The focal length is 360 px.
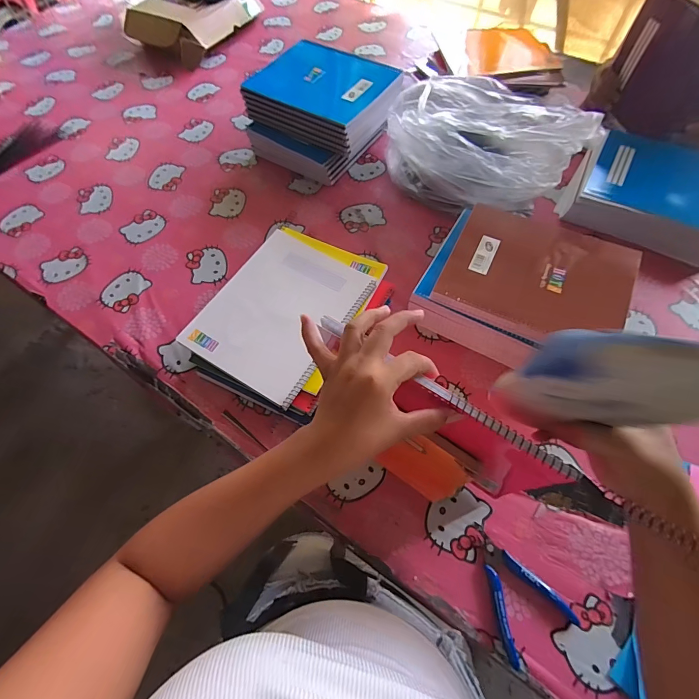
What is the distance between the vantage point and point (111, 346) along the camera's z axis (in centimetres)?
57.2

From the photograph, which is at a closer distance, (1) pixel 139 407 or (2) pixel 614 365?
(2) pixel 614 365

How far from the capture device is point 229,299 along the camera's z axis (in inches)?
21.59

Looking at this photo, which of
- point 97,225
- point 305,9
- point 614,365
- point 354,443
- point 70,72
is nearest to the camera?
point 614,365

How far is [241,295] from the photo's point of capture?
1.791ft

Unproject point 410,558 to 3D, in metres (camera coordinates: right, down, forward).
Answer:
(0.072, 0.249, 0.427)

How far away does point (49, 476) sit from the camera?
1.400m

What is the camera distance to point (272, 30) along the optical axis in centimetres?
103.8

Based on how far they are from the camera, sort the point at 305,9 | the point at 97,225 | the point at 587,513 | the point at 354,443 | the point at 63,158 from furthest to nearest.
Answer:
the point at 305,9 → the point at 63,158 → the point at 97,225 → the point at 587,513 → the point at 354,443

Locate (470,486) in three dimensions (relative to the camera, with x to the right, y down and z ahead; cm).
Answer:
(15.8, 17.8, 46.6)

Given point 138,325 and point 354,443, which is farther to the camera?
point 138,325

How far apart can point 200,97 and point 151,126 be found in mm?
146

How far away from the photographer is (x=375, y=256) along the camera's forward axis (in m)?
0.641

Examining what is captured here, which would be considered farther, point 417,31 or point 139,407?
point 139,407

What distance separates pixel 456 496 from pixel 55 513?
64.90 inches

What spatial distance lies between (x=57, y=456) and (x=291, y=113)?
1.545 m

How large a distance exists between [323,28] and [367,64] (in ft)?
1.563

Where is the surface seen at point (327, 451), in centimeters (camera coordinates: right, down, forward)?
(-1.7, 7.9, 27.9)

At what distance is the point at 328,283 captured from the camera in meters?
0.568

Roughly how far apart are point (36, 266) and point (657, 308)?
1.086 m

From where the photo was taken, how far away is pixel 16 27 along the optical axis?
1.080 meters

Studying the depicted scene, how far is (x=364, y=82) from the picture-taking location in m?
0.680

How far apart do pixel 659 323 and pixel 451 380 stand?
0.349 m
